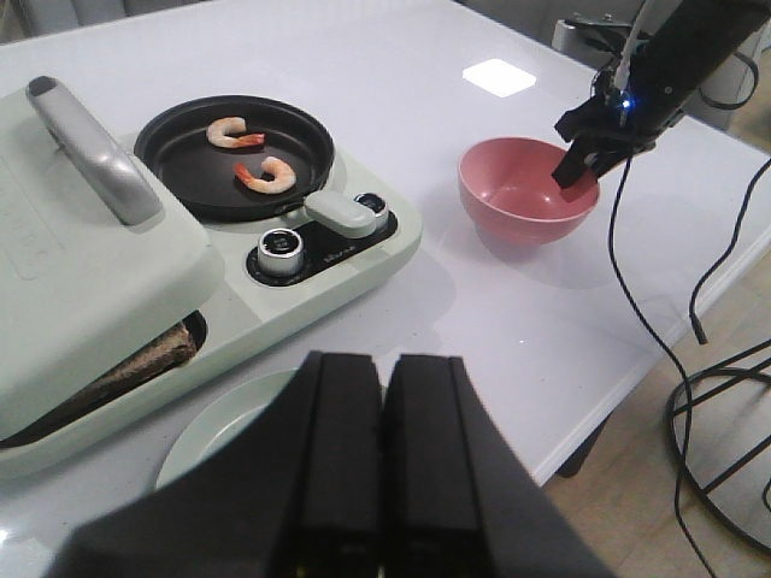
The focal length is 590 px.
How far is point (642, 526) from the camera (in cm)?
123.3
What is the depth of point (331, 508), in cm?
7.3
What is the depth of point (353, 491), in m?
0.076
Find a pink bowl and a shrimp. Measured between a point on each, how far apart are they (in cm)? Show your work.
Pink bowl: pixel (512, 198), depth ≈ 61.2 cm
Shrimp: pixel (229, 125), depth ≈ 56.2 cm
Offset across the image ≈ 28.6 cm
Depth offset = 61.2 − 56.2 = 5.0 cm
Total distance = √(offset across the image² + depth offset²) = √(28.6² + 5.0²) = 29.0 cm
